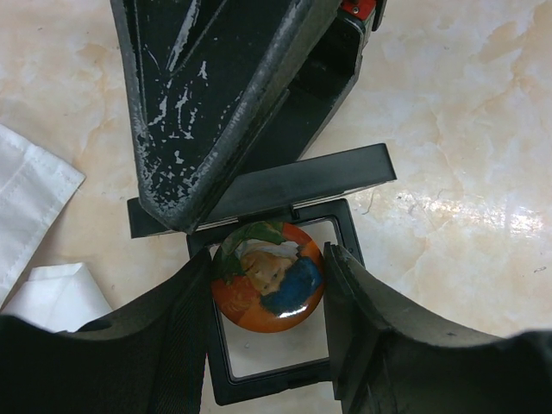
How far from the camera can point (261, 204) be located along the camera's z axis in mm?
95

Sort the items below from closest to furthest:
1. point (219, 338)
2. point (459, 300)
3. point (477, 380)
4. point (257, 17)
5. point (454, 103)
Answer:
1. point (477, 380)
2. point (257, 17)
3. point (219, 338)
4. point (459, 300)
5. point (454, 103)

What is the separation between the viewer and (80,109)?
22.3cm

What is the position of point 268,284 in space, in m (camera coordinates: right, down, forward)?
(-0.003, 0.027, 0.132)

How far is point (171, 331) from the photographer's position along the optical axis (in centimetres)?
7.8

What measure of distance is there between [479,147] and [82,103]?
0.740 feet

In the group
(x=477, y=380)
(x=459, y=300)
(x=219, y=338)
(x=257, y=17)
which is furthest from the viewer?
(x=459, y=300)

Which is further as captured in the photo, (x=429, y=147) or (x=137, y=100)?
(x=429, y=147)

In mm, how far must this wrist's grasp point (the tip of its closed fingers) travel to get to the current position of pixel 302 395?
70

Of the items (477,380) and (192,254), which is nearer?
(477,380)

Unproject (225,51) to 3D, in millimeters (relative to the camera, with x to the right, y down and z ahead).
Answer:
(-11, -35, 83)

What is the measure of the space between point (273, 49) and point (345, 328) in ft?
0.248

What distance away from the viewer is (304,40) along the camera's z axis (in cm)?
8.1

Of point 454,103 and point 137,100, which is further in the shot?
point 454,103

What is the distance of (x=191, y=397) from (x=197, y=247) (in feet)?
0.226

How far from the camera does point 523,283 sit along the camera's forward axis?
169mm

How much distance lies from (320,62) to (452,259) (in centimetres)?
10.9

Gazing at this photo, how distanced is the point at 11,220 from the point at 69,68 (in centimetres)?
10.8

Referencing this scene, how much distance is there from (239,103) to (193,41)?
2.0 centimetres

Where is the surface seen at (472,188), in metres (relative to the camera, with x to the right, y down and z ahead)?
(0.096, -0.009, 0.183)

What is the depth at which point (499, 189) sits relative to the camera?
0.594ft

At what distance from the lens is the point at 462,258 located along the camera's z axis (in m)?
0.175

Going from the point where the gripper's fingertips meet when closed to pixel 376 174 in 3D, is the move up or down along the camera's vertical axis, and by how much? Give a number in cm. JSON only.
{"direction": "up", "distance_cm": 2.7}

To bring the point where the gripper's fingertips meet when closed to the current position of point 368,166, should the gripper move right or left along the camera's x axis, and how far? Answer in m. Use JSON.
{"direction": "right", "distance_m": 0.024}

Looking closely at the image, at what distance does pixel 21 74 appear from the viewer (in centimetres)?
23.5

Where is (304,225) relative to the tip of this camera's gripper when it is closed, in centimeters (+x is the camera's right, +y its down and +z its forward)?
(1.3, -1.1, 1.0)

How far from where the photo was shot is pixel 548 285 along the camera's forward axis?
0.167 m
